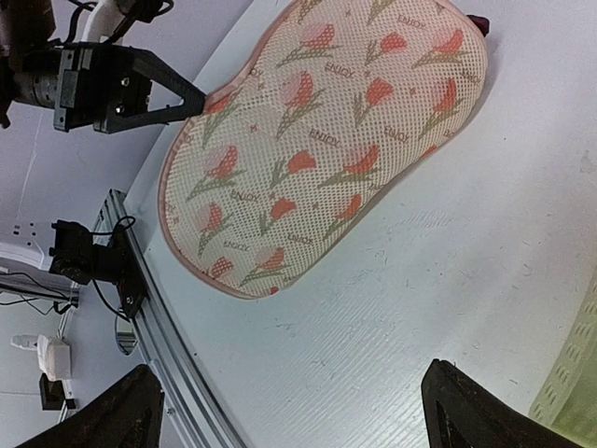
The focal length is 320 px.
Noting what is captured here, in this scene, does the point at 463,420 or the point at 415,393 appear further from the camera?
the point at 415,393

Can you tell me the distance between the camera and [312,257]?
298 mm

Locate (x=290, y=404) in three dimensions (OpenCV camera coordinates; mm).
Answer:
(-1, 179, 287)

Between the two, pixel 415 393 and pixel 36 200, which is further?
pixel 36 200

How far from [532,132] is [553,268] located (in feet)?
0.373

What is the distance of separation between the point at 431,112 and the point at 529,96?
0.101 m

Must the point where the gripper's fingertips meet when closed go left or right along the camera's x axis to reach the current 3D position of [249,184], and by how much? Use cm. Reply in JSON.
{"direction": "left", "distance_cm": 3.5}

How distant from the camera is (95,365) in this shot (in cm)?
54.7

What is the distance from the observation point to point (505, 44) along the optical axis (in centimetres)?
23.5

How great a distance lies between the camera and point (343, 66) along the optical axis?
0.222 m

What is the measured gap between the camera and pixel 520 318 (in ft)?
0.626

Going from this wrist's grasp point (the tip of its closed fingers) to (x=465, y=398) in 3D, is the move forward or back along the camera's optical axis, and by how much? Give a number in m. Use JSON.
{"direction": "back", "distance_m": 0.023}

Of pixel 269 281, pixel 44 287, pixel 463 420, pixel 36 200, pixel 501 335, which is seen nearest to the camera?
pixel 463 420

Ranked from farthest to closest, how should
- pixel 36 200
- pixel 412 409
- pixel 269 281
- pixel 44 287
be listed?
pixel 44 287 → pixel 36 200 → pixel 269 281 → pixel 412 409

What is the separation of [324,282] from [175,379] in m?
0.253

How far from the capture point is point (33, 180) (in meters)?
0.493

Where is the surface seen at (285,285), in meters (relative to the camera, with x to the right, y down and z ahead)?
(-0.006, 0.060, 0.318)

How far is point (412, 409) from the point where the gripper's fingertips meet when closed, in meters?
0.187

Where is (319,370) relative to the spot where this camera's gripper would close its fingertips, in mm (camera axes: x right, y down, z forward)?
(25, 84, 185)

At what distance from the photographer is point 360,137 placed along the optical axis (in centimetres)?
24.5

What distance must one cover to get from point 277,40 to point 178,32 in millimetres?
427

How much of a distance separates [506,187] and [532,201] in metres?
0.025

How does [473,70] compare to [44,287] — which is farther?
[44,287]

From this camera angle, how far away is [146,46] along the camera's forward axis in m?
0.493

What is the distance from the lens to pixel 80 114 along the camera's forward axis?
0.194 meters

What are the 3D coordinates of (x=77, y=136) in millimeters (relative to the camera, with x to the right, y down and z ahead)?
(-413, -170, 510)

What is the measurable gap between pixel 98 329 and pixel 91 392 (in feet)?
0.505
